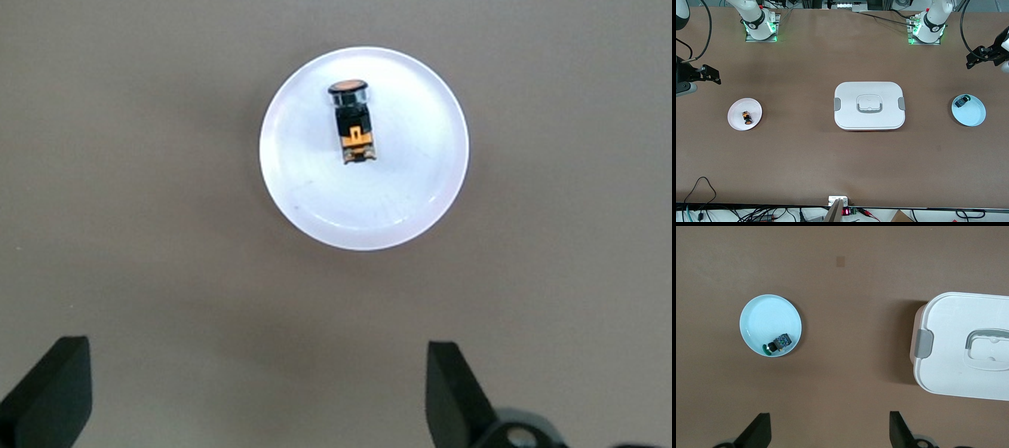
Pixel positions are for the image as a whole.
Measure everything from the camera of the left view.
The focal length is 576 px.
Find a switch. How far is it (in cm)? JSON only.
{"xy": [353, 122], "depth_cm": 48.8}
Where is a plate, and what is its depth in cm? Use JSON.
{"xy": [403, 196], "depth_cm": 53.2}
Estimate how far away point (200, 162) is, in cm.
54.2
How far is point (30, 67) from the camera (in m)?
0.533
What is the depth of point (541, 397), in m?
0.569
